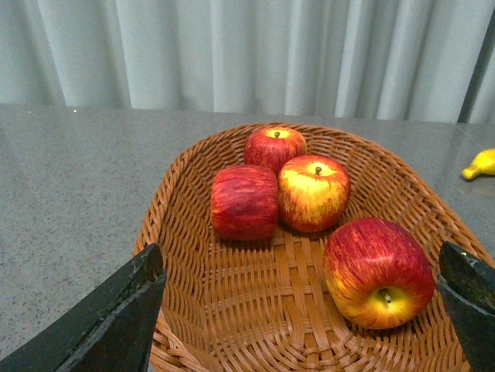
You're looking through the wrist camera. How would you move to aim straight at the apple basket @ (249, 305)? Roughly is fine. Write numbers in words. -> Twenty millimetres to the left, one hundred thirty-seven millimetres down.
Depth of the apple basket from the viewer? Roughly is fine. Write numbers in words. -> Two hundred forty-seven millimetres.
